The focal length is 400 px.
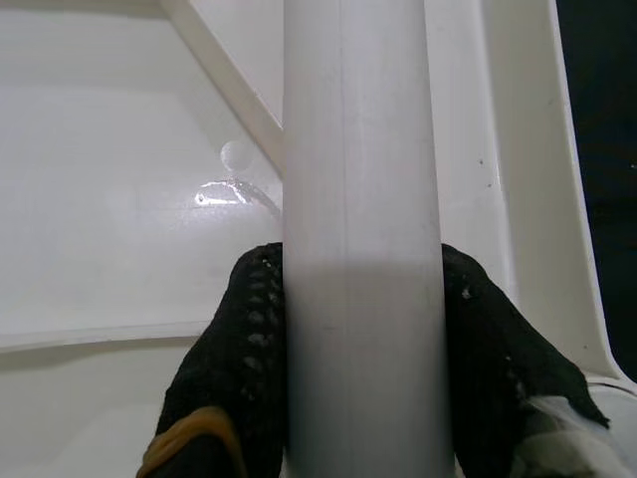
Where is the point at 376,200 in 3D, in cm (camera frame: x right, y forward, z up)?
(1.0, 7.3, 0.7)

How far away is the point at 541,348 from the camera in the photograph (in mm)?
62

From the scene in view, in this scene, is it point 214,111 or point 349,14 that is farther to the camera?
point 214,111

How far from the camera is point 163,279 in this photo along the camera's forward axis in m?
0.13

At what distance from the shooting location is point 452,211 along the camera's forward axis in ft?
0.44

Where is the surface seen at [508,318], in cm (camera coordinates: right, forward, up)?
(3.0, 6.6, -1.3)

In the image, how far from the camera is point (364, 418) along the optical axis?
6.6cm

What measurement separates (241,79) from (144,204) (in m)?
0.05

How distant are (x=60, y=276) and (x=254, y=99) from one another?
83 mm

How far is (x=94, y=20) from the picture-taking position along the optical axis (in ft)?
0.44

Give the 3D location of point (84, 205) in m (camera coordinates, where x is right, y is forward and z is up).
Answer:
(-0.076, 0.128, 0.010)

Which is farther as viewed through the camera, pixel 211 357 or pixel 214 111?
pixel 214 111

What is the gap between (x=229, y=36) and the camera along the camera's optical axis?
0.14 m

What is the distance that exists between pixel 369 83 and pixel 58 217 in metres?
0.11

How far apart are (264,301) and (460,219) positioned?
8.5cm

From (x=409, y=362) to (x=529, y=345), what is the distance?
0.061ft

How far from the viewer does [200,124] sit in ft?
0.44

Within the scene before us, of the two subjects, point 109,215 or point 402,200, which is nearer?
point 402,200

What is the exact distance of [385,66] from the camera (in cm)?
7.9

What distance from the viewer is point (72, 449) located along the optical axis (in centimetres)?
11.2

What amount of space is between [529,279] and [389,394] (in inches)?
3.39
